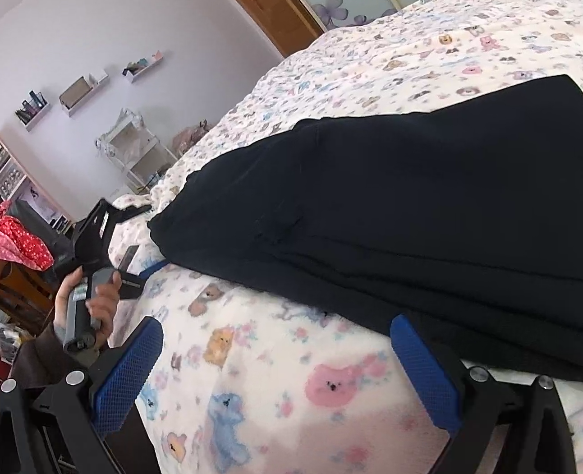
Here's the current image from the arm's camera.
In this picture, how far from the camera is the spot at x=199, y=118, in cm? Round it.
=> 242 cm
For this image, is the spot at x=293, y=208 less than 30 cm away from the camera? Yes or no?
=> Yes
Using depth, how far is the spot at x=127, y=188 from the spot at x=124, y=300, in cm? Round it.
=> 207 cm
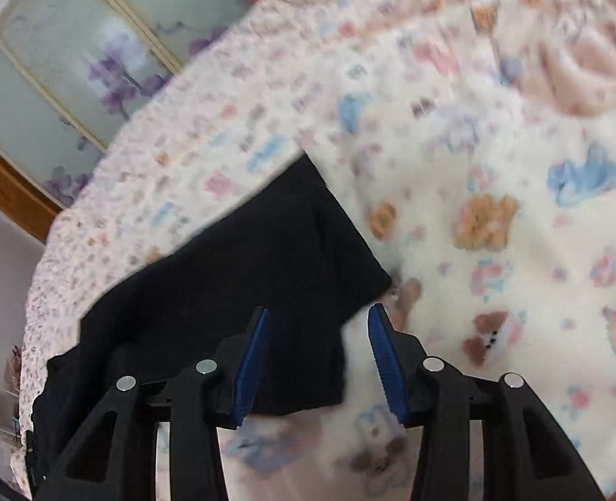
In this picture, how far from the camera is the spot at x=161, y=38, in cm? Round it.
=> 133 cm
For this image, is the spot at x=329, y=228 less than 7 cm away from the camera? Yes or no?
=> No
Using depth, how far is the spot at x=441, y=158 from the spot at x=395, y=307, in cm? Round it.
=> 9 cm
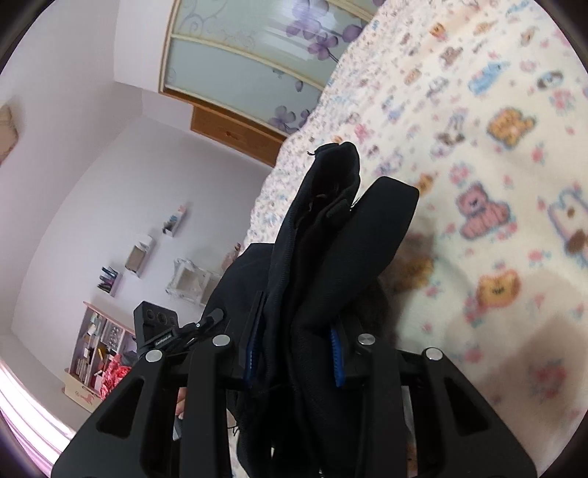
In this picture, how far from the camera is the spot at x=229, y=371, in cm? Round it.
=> 7 cm
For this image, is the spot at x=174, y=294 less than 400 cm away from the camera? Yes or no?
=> Yes
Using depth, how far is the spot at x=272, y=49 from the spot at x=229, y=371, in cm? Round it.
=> 226 cm
